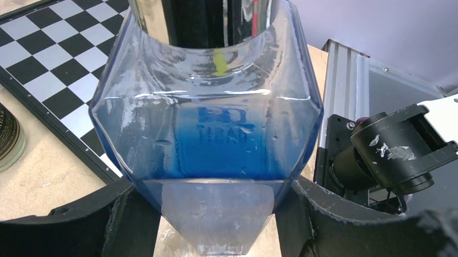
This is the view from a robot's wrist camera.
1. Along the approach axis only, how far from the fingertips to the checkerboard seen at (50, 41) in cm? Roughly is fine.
The gripper's remaining advance to be level with the checkerboard seen at (50, 41) is 24 centimetres.
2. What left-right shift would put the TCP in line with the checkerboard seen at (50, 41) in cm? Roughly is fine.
The side-to-side move that centers the gripper on the checkerboard seen at (50, 41) is 25 centimetres to the left.
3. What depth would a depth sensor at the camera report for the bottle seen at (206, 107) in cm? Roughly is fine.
The bottle seen at (206, 107) has a depth from the camera of 6 centimetres.
